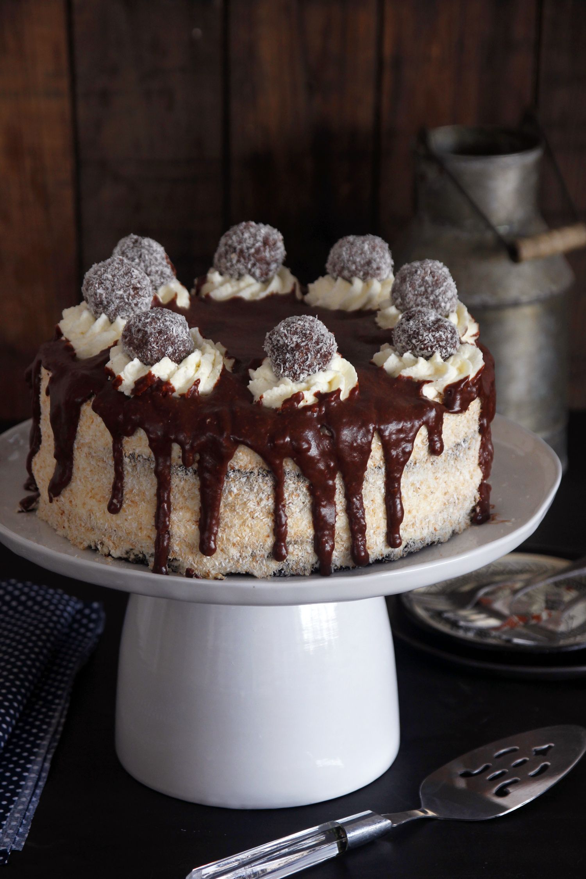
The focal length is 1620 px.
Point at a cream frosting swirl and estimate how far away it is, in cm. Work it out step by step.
Position in the image: (172, 371)
Edges: (106, 368), (233, 362)
Span in pixels = √((233 - 106)² + (368 - 362)²) = 127 px
Real span ≈ 5.8 cm
Distance from the camera = focal length · real span / span in pixels = 1620 · 5.8 / 127 = 74.0 cm
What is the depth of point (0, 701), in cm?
83.7
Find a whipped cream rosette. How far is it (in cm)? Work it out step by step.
Position in the image: (301, 365)
Edges: (251, 378), (339, 354)
Span in pixels = √((339 - 251)² + (378 - 354)²) = 91 px
Real span ≈ 4.1 cm
Distance from the camera = focal length · real span / span in pixels = 1620 · 4.1 / 91 = 73.0 cm
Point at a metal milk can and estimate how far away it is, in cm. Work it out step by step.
Position in the image: (485, 265)
Edges: (453, 125), (564, 458)
Span in pixels = √((564 - 453)² + (458 - 125)²) = 351 px
Real span ≈ 23.8 cm
Distance from the camera = focal length · real span / span in pixels = 1620 · 23.8 / 351 = 109.8 cm
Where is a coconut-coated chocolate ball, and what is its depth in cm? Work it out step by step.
Position in the image: (157, 336)
Edges: (121, 336), (192, 338)
Span in pixels = √((192 - 121)² + (338 - 336)²) = 71 px
Real span ≈ 3.2 cm
Distance from the camera = focal length · real span / span in pixels = 1620 · 3.2 / 71 = 73.0 cm
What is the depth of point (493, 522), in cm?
79.5
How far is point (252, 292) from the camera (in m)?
0.905
